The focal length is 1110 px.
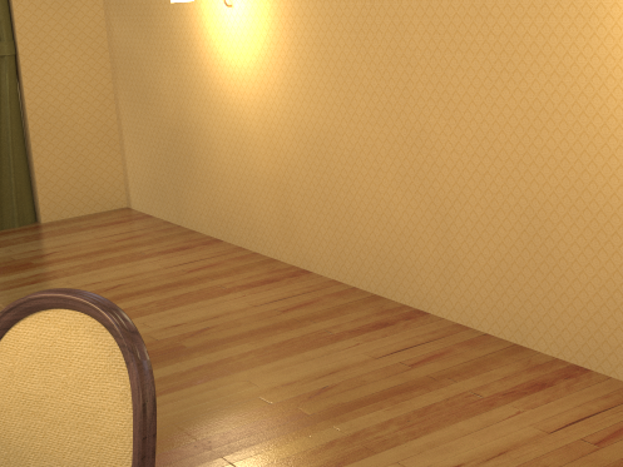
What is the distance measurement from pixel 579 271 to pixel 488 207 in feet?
1.66

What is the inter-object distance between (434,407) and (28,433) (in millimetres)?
1970

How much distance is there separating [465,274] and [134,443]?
2744mm

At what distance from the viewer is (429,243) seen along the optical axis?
14.9 ft

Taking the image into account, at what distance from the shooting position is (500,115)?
13.1 ft

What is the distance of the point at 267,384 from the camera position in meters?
4.04

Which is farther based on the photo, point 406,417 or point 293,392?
point 293,392

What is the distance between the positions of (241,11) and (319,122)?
827mm

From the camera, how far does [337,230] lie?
515 centimetres

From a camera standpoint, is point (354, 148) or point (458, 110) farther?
point (354, 148)

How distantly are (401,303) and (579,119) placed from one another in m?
1.44

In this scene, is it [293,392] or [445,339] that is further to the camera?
[445,339]

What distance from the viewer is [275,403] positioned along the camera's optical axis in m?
3.86

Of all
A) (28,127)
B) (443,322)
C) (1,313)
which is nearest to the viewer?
(1,313)

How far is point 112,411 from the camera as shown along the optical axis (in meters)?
1.81

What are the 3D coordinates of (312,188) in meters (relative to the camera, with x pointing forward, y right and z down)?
(5.27, 0.01, -0.21)

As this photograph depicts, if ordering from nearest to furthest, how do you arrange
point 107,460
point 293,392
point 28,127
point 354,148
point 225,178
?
1. point 107,460
2. point 293,392
3. point 354,148
4. point 225,178
5. point 28,127

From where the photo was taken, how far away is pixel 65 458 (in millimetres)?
1874

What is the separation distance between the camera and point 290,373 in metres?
4.12

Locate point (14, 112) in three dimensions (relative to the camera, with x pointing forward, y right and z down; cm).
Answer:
(692, -178, -74)

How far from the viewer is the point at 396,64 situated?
4489mm

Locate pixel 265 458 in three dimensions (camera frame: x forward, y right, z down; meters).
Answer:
(3.44, -0.14, 0.68)

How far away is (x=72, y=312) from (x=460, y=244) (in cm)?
265
